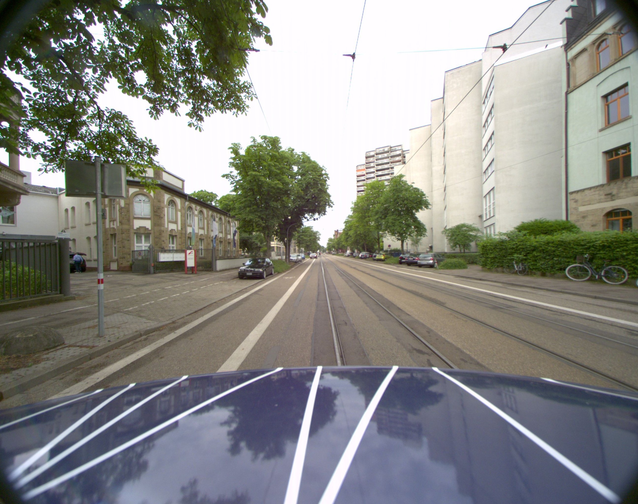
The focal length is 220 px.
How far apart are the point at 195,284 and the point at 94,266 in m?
18.4

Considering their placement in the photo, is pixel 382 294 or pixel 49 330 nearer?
pixel 49 330

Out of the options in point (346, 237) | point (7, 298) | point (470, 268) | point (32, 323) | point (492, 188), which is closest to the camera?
point (32, 323)

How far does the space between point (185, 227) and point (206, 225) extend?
4870 mm

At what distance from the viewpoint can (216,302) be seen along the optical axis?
833 centimetres

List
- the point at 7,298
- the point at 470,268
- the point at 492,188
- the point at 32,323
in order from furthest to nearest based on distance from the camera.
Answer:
the point at 492,188 > the point at 470,268 > the point at 7,298 > the point at 32,323

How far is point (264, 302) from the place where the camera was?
811cm

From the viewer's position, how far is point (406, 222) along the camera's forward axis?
28.7 meters

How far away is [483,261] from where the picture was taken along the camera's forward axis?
1538 centimetres

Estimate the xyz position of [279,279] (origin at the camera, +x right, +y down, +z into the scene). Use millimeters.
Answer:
(-2811, 1703, 15271)

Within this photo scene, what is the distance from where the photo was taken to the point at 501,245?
14.0 meters

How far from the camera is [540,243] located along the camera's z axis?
38.0 feet

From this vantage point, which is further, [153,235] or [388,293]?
[153,235]

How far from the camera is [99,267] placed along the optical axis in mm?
21765

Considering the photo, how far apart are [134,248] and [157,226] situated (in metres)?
2.68

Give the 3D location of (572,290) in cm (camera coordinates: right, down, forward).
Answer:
(974, 138, 864)

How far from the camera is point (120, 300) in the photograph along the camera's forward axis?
27.1ft

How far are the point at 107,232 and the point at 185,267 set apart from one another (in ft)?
36.8

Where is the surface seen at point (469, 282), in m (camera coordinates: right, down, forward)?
(8.05, 1.50, 12.12)

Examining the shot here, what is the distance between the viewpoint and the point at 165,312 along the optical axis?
6.87 meters

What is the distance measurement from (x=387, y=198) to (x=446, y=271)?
17036 mm

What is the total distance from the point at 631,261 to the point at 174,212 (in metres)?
30.4

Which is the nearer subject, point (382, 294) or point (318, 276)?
point (382, 294)
